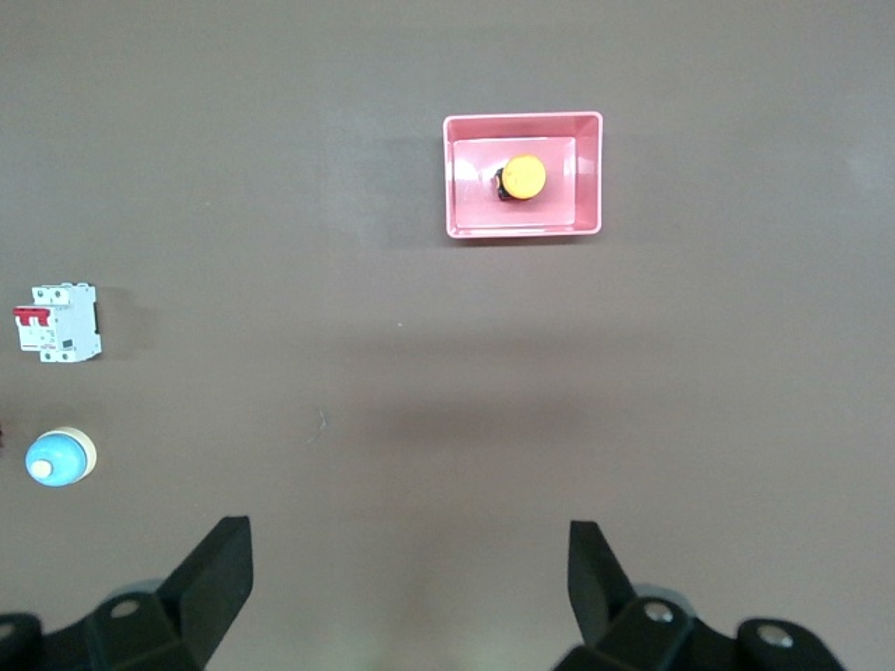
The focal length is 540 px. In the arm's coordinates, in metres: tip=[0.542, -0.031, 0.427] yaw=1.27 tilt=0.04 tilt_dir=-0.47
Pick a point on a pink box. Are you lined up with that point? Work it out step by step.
Pink box: at (523, 125)
Spot straight below the gripper: (439, 331)
Gap right in the picture ≈ 0.084 m
Gap up in the picture ≈ 0.204 m
Picture right, in the arm's axes = (cos(yaw), sin(yaw)) = (cos(1.27), sin(1.27)) = (0.296, 0.955)
Picture up, in the arm's axes = (-sin(yaw), cos(yaw)) = (-0.955, 0.296)
Move = gap right × picture right + gap up × picture up = 0.084 × (0.296, 0.955) + 0.204 × (-0.955, 0.296) = (-0.170, 0.141) m
Goal = tip + move = (0.542, -0.031) + (-0.170, 0.141) = (0.372, 0.110) m
Distance to move = √((-0.170)² + 0.141²) = 0.221 m
Lined up (within 0.02 m)? 0.221 ≥ 0.02, so no
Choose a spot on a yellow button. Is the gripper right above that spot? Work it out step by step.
Yellow button: at (523, 175)
Spot straight below the gripper: (439, 331)
Gap right in the picture ≈ 0.079 m
Gap up in the picture ≈ 0.152 m
Picture right, in the arm's axes = (cos(yaw), sin(yaw)) = (cos(1.27), sin(1.27)) = (0.296, 0.955)
Picture up, in the arm's axes = (-sin(yaw), cos(yaw)) = (-0.955, 0.296)
Move = gap right × picture right + gap up × picture up = 0.079 × (0.296, 0.955) + 0.152 × (-0.955, 0.296) = (-0.122, 0.120) m
Goal = tip + move = (0.542, -0.031) + (-0.122, 0.120) = (0.420, 0.089) m
Distance to move = √((-0.122)² + 0.120²) = 0.171 m
Lined up (within 0.02 m)? 0.171 ≥ 0.02, so no
